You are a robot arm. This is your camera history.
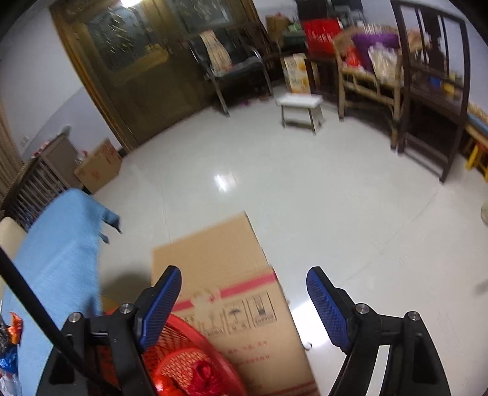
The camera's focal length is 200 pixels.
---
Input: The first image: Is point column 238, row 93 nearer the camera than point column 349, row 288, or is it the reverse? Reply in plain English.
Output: I'd say point column 349, row 288.
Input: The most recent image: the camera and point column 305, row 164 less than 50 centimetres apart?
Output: no
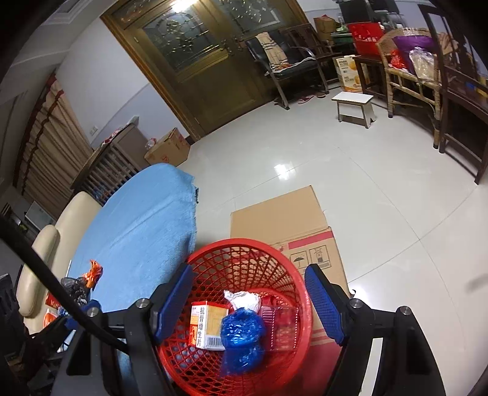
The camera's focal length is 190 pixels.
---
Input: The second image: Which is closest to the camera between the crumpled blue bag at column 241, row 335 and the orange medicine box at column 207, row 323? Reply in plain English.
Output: That would be the crumpled blue bag.
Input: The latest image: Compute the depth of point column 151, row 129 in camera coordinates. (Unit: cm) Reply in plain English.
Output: Its depth is about 221.2 centimetres.
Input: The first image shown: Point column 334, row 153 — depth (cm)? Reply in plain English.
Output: Roughly 112.7 centimetres from the viewpoint.
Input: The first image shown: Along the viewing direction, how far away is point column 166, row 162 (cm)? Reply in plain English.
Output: Point column 166, row 162 sits about 167.9 centimetres away.
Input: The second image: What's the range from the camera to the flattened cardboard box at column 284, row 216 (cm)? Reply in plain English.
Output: Somewhere near 42.9 centimetres.
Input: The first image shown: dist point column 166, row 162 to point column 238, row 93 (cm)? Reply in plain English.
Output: It comes to 133.8 centimetres.
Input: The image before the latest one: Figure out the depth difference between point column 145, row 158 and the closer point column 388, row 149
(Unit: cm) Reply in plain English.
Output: Estimated 92.6 centimetres.
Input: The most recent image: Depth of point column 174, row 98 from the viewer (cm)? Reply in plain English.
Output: I'd estimate 199.5 centimetres.
